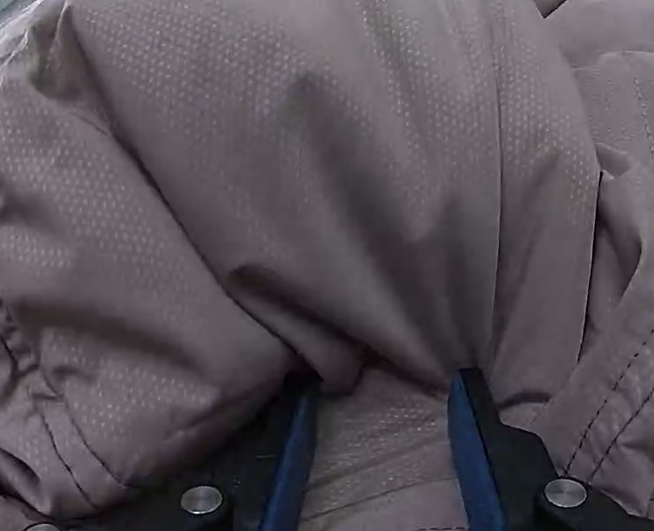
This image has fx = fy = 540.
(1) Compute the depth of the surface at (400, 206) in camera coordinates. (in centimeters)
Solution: 10.2 cm
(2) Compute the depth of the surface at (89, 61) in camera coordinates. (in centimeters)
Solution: 9.7 cm
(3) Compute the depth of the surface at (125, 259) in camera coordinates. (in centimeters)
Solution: 9.5 cm
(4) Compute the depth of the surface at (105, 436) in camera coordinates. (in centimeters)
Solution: 9.3 cm
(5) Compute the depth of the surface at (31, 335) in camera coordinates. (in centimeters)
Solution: 9.7 cm
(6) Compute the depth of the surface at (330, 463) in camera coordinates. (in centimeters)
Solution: 11.1 cm
